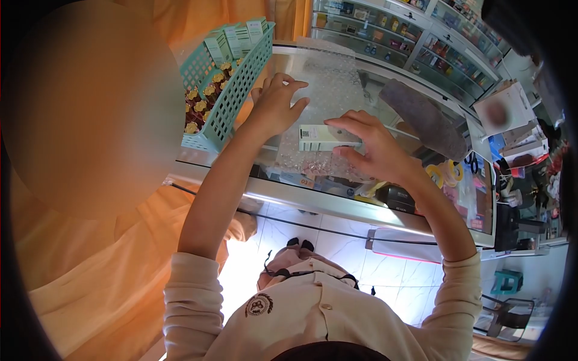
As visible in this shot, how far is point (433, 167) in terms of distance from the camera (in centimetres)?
45.1

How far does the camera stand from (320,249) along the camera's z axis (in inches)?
49.16

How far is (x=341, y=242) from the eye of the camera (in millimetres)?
1263

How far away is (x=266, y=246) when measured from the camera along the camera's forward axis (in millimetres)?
1233

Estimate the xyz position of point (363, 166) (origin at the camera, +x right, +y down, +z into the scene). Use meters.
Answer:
(0.097, -0.040, 0.239)

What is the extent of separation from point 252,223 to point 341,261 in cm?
67.7

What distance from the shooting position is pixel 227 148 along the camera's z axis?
240mm

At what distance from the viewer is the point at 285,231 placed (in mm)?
1269

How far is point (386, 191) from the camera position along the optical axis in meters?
0.42

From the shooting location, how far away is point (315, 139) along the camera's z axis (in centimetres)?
25.5

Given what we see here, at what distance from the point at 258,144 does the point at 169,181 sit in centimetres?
20.2

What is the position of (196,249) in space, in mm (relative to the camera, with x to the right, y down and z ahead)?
(-139, 78, 232)

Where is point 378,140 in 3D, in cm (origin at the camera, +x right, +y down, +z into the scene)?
(11.0, -7.0, 21.2)

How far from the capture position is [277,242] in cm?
124.1

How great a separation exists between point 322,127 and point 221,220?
0.20 m

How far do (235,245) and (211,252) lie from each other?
36.66 inches
